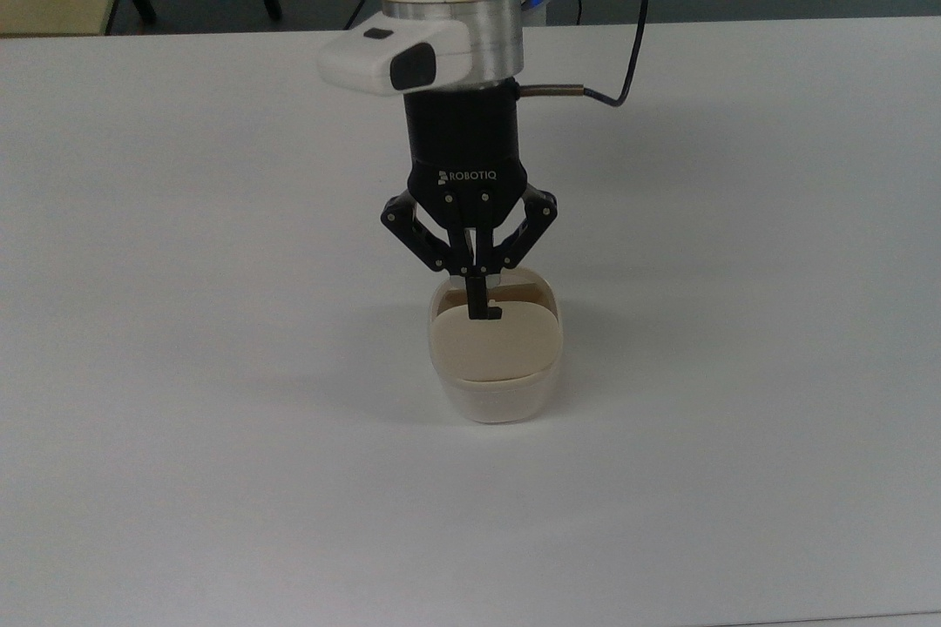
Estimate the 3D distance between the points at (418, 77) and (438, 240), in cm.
15.1
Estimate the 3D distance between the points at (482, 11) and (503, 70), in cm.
3.8
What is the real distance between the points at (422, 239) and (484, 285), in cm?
5.7
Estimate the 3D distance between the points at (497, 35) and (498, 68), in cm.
2.0
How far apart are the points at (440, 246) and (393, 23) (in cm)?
16.9
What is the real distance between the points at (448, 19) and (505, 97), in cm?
6.6
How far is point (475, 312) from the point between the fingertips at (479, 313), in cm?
0.7
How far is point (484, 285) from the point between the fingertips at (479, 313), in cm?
3.2
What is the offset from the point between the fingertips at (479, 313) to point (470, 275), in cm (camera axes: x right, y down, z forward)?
-0.5, -2.8, -2.4
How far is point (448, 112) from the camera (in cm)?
49.1
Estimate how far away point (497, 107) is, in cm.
50.0
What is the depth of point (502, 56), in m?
0.481
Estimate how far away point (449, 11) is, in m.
0.456
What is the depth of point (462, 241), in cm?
55.5
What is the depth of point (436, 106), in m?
0.490
